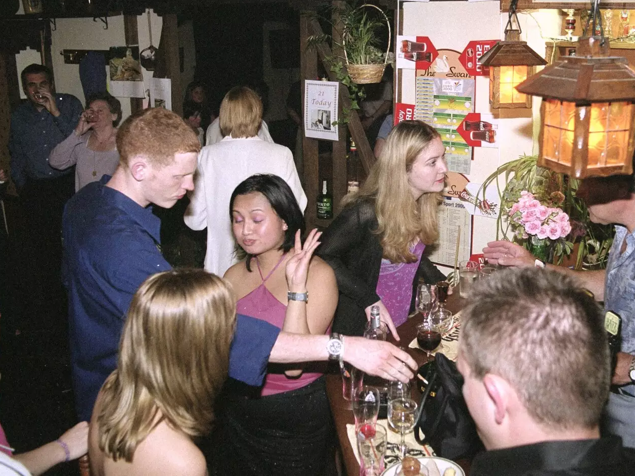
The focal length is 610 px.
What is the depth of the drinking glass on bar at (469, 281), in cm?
300.6
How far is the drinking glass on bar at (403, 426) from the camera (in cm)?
210.9
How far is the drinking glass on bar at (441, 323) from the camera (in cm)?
286.9
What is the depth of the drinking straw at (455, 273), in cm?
362.7
